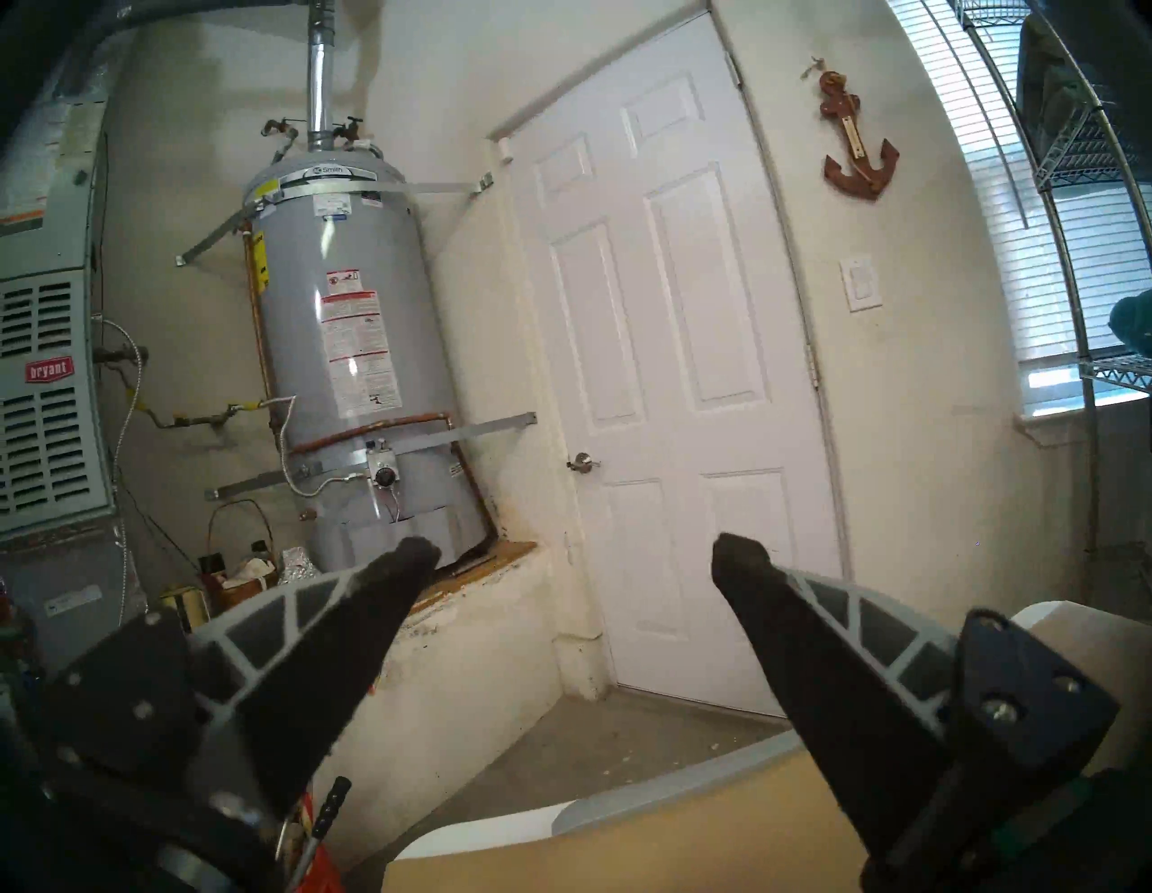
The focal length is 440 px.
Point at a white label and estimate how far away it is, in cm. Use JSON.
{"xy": [362, 373], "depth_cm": 132.1}
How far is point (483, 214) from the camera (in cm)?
153.3
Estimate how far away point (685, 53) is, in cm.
101.9
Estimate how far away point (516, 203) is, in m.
1.468
